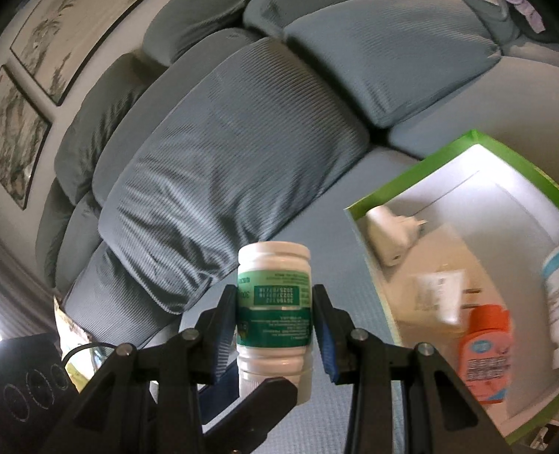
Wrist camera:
Give the pixel coordinates of a green-rimmed box. Answer: (431, 166)
Give the depth of the spot at pixel (291, 306) relative to the camera. Answer: about 95 mm
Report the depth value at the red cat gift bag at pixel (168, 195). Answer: This photo doesn't show any red cat gift bag.
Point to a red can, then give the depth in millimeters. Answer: The camera can't see the red can from here.
